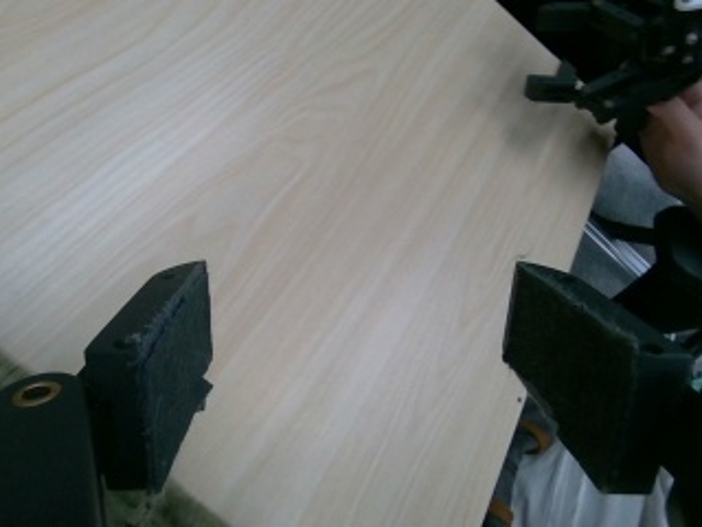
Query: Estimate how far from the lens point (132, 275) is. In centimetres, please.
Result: About 25.7cm.
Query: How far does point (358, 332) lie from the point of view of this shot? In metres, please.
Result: Roughly 0.311m from the viewpoint.
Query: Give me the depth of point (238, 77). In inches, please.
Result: The camera is 13.2in from point (238, 77).
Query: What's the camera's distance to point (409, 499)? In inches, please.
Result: 11.4in.
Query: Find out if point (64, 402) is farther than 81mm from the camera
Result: no
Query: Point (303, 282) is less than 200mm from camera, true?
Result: no
